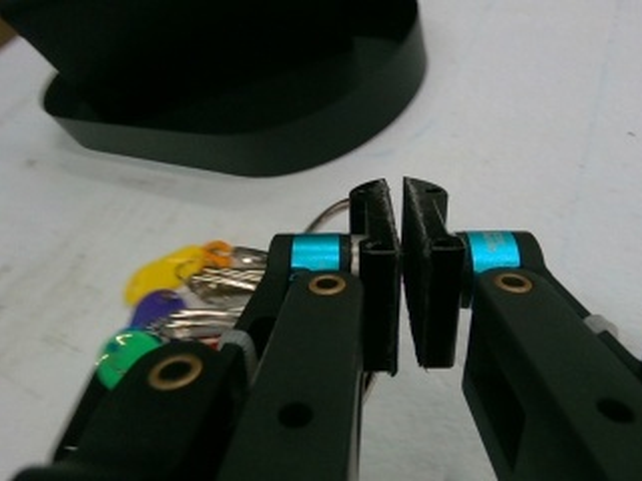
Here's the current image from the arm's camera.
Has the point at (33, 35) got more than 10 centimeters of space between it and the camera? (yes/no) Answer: Yes.
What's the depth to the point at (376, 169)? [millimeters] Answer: Estimated at 207 millimeters.
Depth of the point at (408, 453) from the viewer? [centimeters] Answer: The camera is 12.7 centimeters from the point at (408, 453).
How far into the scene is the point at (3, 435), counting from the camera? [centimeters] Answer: Roughly 19.0 centimeters from the viewpoint.
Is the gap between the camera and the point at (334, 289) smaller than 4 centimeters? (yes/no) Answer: No.
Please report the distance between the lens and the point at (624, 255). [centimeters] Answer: It's roughly 13.8 centimeters from the lens.
